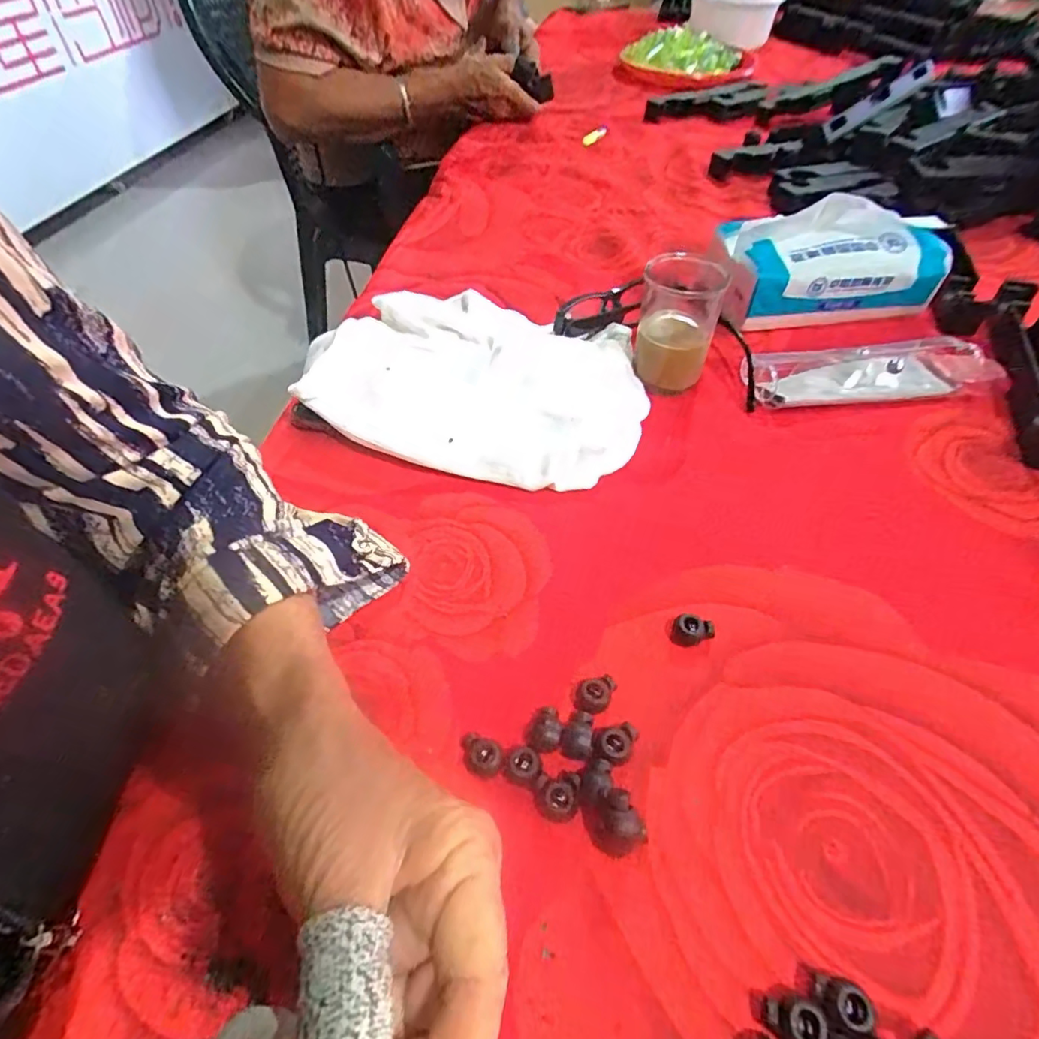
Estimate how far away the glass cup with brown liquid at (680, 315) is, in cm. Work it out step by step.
Opposite edges: (693, 253), (652, 392)
Actual span ≈ 10.0 cm
Span in the image = √((693 - 652)² + (392 - 253)²) = 145 px
Focal length ≈ 560 px
Distance from the camera = focal length × actual span / span in the image = 560 × 10.0 / 145 = 38.6 cm
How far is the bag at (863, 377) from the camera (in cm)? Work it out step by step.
Opposite edges: (755, 387), (997, 363)
Actual span ≈ 17.2 cm
Span in the image = √((997 - 755)² + (387 - 363)²) = 243 px
Distance from the camera = focal length × actual span / span in the image = 560 × 17.2 / 243 = 39.6 cm
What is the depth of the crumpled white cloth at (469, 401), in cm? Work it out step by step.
Opposite edges: (309, 347), (640, 436)
Actual span ≈ 24.1 cm
Span in the image = √((640 - 309)² + (436 - 347)²) = 343 px
Distance from the camera = focal length × actual span / span in the image = 560 × 24.1 / 343 = 39.3 cm
